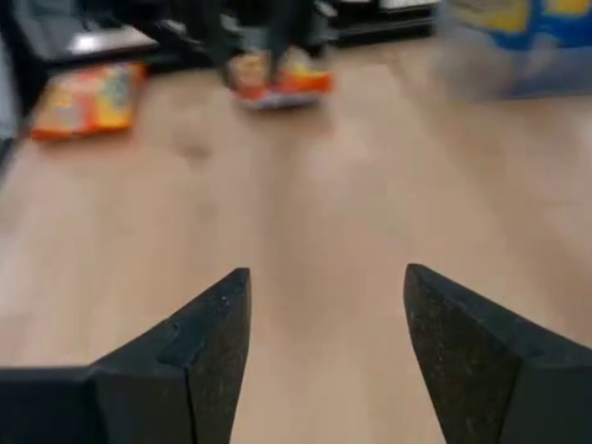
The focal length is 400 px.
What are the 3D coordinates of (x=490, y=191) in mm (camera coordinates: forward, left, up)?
(359, -173, 27)

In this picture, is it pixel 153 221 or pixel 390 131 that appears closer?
pixel 153 221

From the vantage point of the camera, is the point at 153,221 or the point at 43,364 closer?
the point at 43,364

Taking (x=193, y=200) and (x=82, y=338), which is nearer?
(x=82, y=338)

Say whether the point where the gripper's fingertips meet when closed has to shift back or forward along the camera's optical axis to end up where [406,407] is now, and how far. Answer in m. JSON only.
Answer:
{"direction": "forward", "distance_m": 0.133}

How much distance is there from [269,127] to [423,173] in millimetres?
175

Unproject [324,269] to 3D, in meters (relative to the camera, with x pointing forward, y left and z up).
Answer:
(0.315, -0.022, -0.037)

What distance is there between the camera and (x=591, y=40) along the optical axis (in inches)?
15.68

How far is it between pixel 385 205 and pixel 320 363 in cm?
15.5

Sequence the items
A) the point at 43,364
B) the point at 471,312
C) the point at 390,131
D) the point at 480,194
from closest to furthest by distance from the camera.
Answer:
the point at 471,312
the point at 43,364
the point at 480,194
the point at 390,131

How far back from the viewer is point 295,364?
0.26 meters

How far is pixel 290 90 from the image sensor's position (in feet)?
1.45

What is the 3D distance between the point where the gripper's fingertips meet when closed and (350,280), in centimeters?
20.1

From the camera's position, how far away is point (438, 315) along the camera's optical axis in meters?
0.09

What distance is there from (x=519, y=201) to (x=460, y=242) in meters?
0.07

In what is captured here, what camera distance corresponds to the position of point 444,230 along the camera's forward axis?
1.093 ft

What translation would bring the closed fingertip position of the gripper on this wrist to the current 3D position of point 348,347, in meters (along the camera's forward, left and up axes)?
(0.161, -0.026, -0.065)

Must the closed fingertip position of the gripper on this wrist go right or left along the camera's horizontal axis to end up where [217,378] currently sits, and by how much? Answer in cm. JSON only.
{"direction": "left", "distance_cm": 2.3}

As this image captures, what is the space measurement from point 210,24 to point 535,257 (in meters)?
0.28

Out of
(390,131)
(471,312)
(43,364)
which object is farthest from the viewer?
(390,131)

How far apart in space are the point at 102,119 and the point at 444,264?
390mm

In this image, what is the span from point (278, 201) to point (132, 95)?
10.00 inches

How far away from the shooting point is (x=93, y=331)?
0.953ft

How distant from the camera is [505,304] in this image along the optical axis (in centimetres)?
28.4

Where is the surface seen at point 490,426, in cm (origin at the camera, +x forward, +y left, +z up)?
(7.1, -3.4, -3.6)

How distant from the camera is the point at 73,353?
0.916 ft

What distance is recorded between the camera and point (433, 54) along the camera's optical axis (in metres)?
0.53
